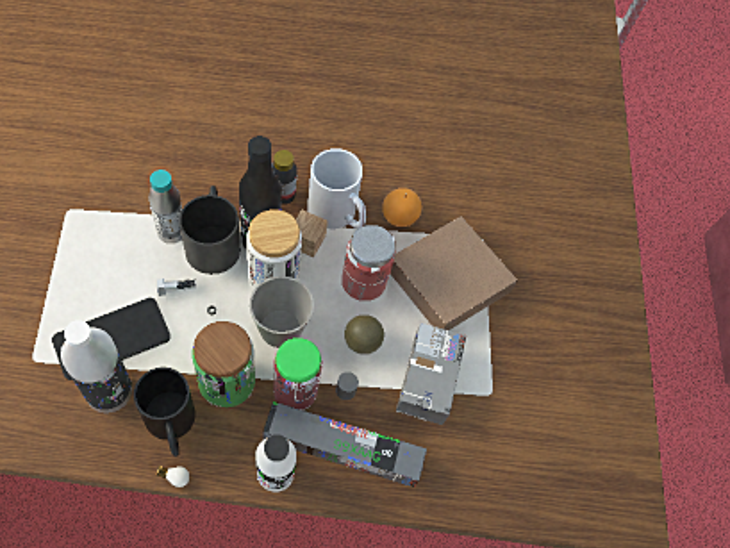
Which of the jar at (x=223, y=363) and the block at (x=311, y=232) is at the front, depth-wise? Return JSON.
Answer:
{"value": "jar"}
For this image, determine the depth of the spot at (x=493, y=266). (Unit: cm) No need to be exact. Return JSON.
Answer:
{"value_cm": 115}
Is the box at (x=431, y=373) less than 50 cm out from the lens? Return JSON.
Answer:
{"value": false}
